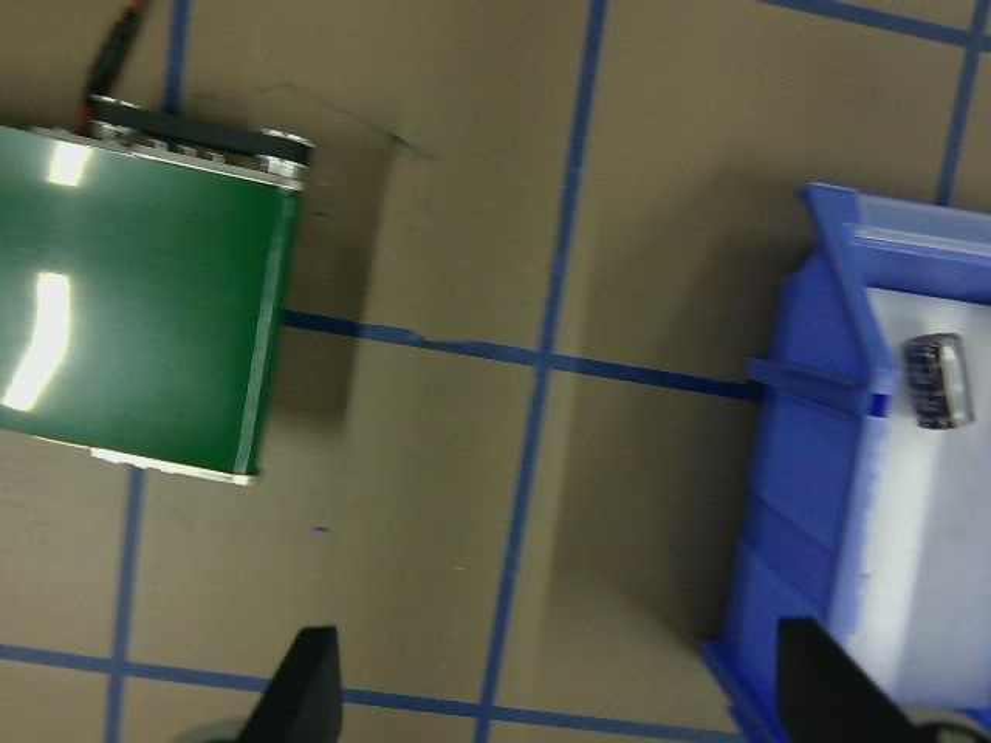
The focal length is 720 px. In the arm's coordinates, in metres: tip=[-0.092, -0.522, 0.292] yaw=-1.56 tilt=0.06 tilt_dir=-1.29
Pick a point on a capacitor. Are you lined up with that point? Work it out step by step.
Capacitor: at (939, 380)
Spot straight below the gripper: (491, 428)
Error right in the image ≈ 0.282 m
Error up in the image ≈ 0.028 m
Image right, in the arm's axes = (cos(yaw), sin(yaw)) = (cos(-1.56), sin(-1.56)) = (0.011, -1.000)
Image up, in the arm's axes = (-sin(yaw), cos(yaw)) = (1.000, 0.011)
Move = error right · image right + error up · image up = 0.282 · (0.011, -1.000) + 0.028 · (1.000, 0.011) = (0.031, -0.282) m
New position = tip + move = (-0.092, -0.522) + (0.031, -0.282) = (-0.061, -0.804) m
Distance to move = √(0.031² + (-0.282)²) = 0.284 m
Lined up (within 0.02 m)? 0.284 ≥ 0.02, so no
